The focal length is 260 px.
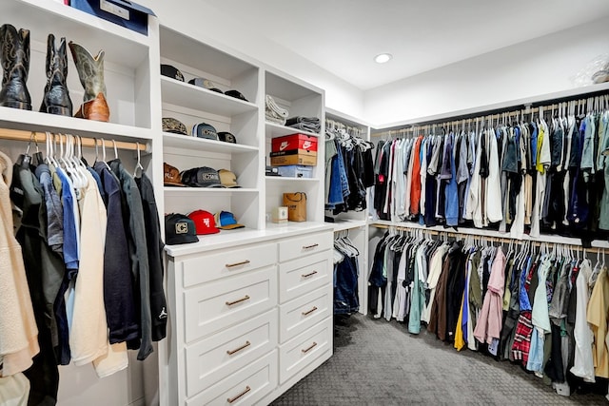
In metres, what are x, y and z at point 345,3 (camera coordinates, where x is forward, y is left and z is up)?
(1.78, -0.28, 1.34)

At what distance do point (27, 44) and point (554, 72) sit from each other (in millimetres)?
3331

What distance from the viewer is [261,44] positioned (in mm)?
2201

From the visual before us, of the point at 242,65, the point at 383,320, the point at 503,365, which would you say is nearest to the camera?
the point at 242,65

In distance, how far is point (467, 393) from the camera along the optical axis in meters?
1.78

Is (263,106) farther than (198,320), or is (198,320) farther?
(263,106)

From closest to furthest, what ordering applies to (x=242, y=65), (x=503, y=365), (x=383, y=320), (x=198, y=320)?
(x=198, y=320), (x=242, y=65), (x=503, y=365), (x=383, y=320)

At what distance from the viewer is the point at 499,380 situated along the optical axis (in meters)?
1.90

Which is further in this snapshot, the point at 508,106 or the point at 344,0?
the point at 508,106

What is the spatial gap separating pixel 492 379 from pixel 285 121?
2.45 metres

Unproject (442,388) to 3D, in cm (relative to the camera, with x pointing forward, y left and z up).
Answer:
(182, -95, -128)

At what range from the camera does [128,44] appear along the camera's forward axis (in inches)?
48.9

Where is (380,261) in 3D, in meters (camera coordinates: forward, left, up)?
(2.72, -0.78, -0.61)

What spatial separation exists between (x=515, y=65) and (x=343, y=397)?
119 inches

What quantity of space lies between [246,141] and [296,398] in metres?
1.75

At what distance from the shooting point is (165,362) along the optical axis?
1.33 meters

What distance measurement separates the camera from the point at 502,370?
2012 mm

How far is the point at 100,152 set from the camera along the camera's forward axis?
1380 mm

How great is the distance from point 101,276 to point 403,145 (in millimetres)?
2477

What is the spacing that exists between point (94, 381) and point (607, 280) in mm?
3165

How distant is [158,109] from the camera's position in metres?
1.29

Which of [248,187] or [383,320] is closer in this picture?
[248,187]

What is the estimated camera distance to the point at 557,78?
7.02ft
